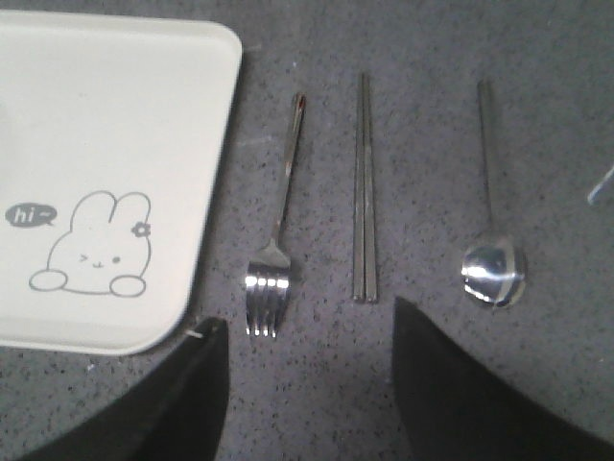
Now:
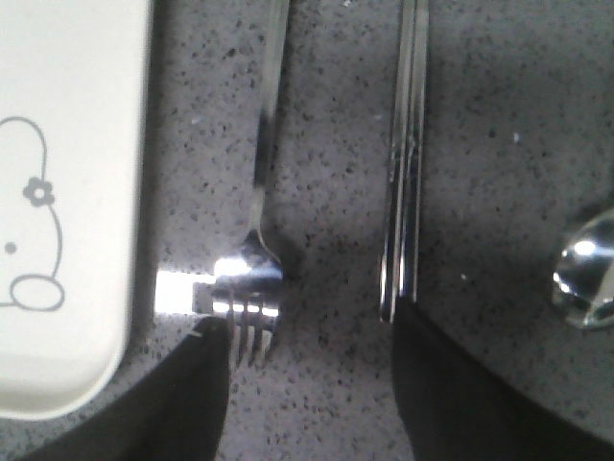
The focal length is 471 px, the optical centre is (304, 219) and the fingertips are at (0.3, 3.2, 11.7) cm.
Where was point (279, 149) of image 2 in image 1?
[289, 209]
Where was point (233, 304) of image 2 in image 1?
[259, 279]
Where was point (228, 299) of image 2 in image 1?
[256, 275]
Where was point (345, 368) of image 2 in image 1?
[332, 336]
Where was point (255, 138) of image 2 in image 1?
[274, 204]
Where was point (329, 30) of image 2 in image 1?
[318, 156]
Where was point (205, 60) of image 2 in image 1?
[249, 168]
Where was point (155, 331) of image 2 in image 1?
[202, 312]
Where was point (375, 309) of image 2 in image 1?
[351, 297]
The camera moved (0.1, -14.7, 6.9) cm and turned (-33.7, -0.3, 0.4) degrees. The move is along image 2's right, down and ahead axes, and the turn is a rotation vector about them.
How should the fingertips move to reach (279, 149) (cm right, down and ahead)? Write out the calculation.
Match in image 1: (289, 209)
Lens distortion: small
Without the rotation = (289, 209) rotated by (33.7, 0.3, -0.4) degrees = (287, -110)
Shift in y = -110 - 149 = -259 px
Pixels from centre = -110 - 219 = -329 px
Depth = (focal length × move down - pixels from centre × move ahead) / shift = (471 × (-14.7) - (-329) × 6.9) / (-259) = (-6923.7 - (-2270.1)) / (-259) = -4653.6 / (-259) = 18.0 cm
Right of the camera = (x - centre x) × depth / focal length = (279 - 304) × 18.0 / 471 = -1.0 cm
Down from the camera = (y - centre y) × depth / focal length = (149 - 219) × 18.0 / 471 = -2.7 cm
From the fingertips = (right, down, depth) - fingertips = (-1.0, -2.7, 18.0) - (0.3, 3.2, 11.7) = (-1.3, -5.9, 6.3) cm
Would the fingertips close on that exact spot? no
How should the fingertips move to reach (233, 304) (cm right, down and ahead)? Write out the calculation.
Match in image 1: (259, 279)
Lens distortion: small
Without the rotation = (259, 279) rotated by (33.7, 0.3, -0.4) degrees = (256, -15)
Shift in y = -15 - 304 = -319 px
Pixels from centre = -15 - 219 = -234 px
Depth = (focal length × move down - pixels from centre × move ahead) / shift = (471 × (-14.7) - (-234) × 6.9) / (-319) = (-6923.7 - (-1614.6)) / (-319) = -5309.1 / (-319) = 16.6 cm
Right of the camera = (x - centre x) × depth / focal length = (233 - 304) × 16.6 / 471 = -2.5 cm
Down from the camera = (y - centre y) × depth / focal length = (304 - 219) × 16.6 / 471 = 3.0 cm
From the fingertips = (right, down, depth) - fingertips = (-2.5, 3.0, 16.6) - (0.3, 3.2, 11.7) = (-2.8, -0.2, 4.9) cm
Would the fingertips close on that exact spot? no
